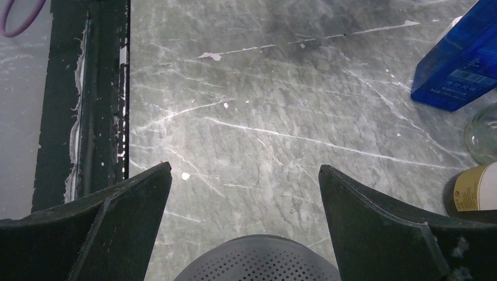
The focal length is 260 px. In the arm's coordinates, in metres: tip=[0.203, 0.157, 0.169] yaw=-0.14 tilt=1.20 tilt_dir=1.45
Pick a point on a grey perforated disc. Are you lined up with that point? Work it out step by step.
Grey perforated disc: pixel (256, 257)
Spot straight below the gripper: (255, 198)
Offset right in the image ≈ 0.004 m
Offset up in the image ≈ -0.057 m
Image right, in the arm's axes = (cos(yaw), sin(yaw)) = (cos(-0.14), sin(-0.14)) = (0.990, -0.140)
Image up, in the arm's axes = (-sin(yaw), cos(yaw)) = (0.140, 0.990)
Move = offset right × image right + offset up × image up = 0.004 × (0.990, -0.140) + (-0.057) × (0.140, 0.990) = (-0.004, -0.057) m
New position = tip + move = (0.203, 0.157) + (-0.004, -0.057) = (0.199, 0.100) m
Length of the move = √((-0.004)² + (-0.057)²) = 0.057 m
Lined up (within 0.02 m)? 0.057 ≥ 0.02, so no
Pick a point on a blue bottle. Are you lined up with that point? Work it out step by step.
Blue bottle: pixel (456, 70)
Spot straight below the gripper: (255, 198)
Offset right in the image ≈ 0.213 m
Offset up in the image ≈ 0.123 m
Image right, in the arm's axes = (cos(yaw), sin(yaw)) = (cos(-0.14), sin(-0.14)) = (0.990, -0.140)
Image up, in the arm's axes = (-sin(yaw), cos(yaw)) = (0.140, 0.990)
Move = offset right × image right + offset up × image up = 0.213 × (0.990, -0.140) + 0.123 × (0.140, 0.990) = (0.228, 0.092) m
New position = tip + move = (0.203, 0.157) + (0.228, 0.092) = (0.431, 0.249) m
Length of the move = √(0.228² + 0.092²) = 0.246 m
Lined up (within 0.02 m)? 0.246 ≥ 0.02, so no
